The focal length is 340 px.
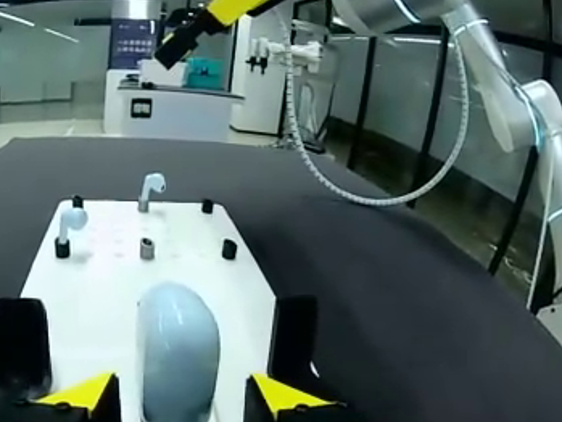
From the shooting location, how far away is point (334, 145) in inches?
155.94

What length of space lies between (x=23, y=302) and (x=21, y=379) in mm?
33

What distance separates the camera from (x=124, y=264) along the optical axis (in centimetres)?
21.7

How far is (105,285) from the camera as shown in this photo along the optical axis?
0.189 meters

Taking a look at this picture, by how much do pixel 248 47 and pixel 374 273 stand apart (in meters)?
4.150

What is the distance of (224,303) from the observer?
20.2 cm

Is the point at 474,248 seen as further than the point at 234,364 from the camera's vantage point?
Yes

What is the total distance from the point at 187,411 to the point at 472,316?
0.271 metres

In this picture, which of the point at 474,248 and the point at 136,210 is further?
the point at 474,248

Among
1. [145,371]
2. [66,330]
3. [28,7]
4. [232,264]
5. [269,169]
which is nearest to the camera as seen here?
[145,371]

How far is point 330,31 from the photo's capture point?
3.682m

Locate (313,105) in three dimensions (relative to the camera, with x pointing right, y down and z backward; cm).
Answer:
(37.0, -108.4, -340.5)

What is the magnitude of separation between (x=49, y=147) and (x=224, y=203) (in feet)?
1.253

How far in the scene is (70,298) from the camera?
0.168m

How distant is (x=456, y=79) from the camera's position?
248.6 centimetres

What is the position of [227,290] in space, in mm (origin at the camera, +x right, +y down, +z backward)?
(-34, 52, -216)

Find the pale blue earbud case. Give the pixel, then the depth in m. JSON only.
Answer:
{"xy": [176, 358], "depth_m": 0.078}

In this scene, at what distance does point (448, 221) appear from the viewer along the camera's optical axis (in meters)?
2.645
